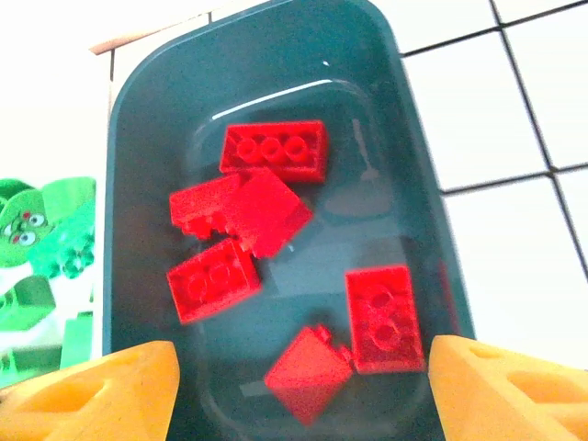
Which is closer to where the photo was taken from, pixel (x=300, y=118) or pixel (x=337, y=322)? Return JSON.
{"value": "pixel (x=337, y=322)"}
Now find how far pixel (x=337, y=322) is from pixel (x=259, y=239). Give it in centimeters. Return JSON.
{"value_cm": 6.5}
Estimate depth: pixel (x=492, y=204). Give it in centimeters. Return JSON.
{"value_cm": 19.9}
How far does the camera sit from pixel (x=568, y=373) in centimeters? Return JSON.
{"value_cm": 6.8}
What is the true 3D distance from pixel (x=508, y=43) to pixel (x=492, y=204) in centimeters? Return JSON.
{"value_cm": 10.4}
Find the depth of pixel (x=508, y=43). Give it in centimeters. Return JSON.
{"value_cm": 22.0}
